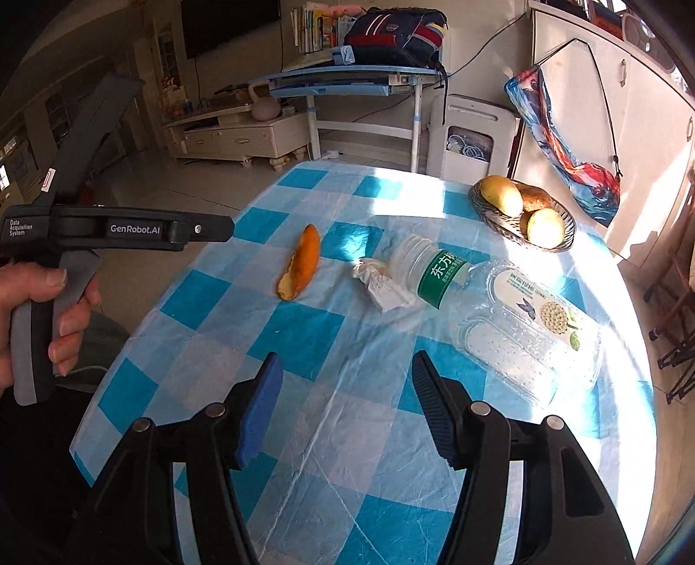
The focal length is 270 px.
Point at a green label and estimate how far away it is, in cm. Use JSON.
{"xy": [445, 265], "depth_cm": 16.2}
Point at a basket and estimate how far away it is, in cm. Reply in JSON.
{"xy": [503, 224], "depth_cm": 25.5}
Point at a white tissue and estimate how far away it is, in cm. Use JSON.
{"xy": [385, 291], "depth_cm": 19.0}
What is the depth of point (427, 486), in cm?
11.5
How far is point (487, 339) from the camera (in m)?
0.151
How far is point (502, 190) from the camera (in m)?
0.264
